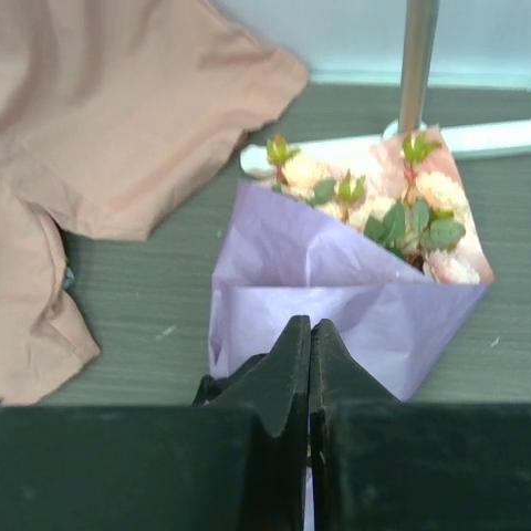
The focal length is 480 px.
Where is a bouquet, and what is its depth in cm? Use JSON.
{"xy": [352, 251], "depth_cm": 41.1}
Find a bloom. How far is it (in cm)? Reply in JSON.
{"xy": [449, 270], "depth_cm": 46.3}
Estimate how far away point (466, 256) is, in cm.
49.8
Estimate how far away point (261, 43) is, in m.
0.56
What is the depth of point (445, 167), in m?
0.47
